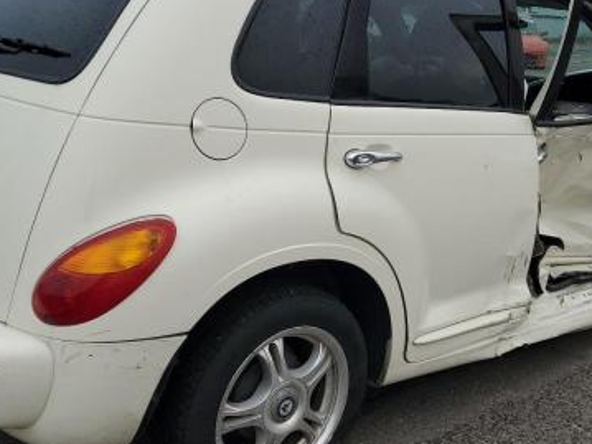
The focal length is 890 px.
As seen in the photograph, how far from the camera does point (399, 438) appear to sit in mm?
3207

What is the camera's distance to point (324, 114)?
2629 mm

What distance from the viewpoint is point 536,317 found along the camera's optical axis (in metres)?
3.58

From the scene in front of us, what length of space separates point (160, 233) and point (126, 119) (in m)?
0.31

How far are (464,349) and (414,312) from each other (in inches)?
14.0

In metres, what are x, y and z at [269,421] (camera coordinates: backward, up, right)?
(-2.71, -0.60, -0.08)

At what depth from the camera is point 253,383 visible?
2.66m

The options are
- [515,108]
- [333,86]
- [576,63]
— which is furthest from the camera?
[576,63]

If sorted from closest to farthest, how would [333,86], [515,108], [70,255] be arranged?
1. [70,255]
2. [333,86]
3. [515,108]

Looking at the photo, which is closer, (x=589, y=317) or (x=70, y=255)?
(x=70, y=255)

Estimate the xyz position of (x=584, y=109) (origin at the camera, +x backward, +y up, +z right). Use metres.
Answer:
(-3.88, 0.49, 1.25)

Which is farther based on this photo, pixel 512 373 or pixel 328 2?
pixel 512 373

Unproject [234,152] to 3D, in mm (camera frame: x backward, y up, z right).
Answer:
(-2450, 190, -167)

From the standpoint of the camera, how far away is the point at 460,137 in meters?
3.01

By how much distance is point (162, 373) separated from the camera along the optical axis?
238 cm

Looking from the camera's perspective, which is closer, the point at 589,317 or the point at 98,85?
the point at 98,85

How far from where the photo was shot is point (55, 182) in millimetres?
2265

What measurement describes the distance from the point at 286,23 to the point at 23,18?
815mm

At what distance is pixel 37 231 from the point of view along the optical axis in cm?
227

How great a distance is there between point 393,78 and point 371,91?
0.43 feet

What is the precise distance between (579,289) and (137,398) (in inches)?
89.0

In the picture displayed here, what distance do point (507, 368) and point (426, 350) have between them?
948mm

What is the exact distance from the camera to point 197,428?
247cm
